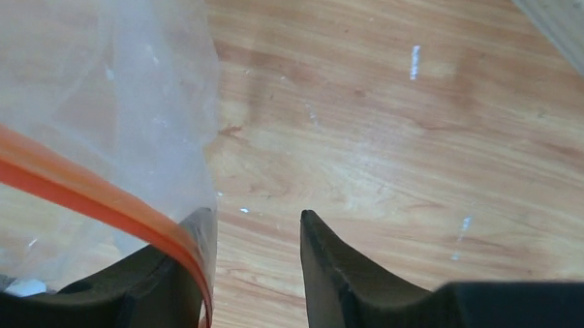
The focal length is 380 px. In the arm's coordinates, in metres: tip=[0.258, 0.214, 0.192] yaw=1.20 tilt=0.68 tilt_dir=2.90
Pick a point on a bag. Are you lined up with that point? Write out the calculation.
Bag: at (92, 62)
Where the gripper would land if it went straight down: (285, 153)
Offset right in the picture ~ -0.167 m
Offset up in the picture ~ 0.077 m
Picture right, in the arm's axes = (cos(yaw), sin(yaw)) = (cos(1.20), sin(1.20)) = (0.362, 0.932)
Picture up, in the arm's axes = (-sin(yaw), cos(yaw)) = (-0.932, 0.362)
Move = offset right * picture right + offset up * picture up = -0.167 * (0.362, 0.932) + 0.077 * (-0.932, 0.362) = (-0.132, -0.128) m
New position = tip + move = (0.258, 0.214) + (-0.132, -0.128) = (0.126, 0.086) m
Length of the move = sqrt((-0.132)**2 + (-0.128)**2) = 0.184 m
Lined up (within 0.02 m)? 0.184 >= 0.02, so no
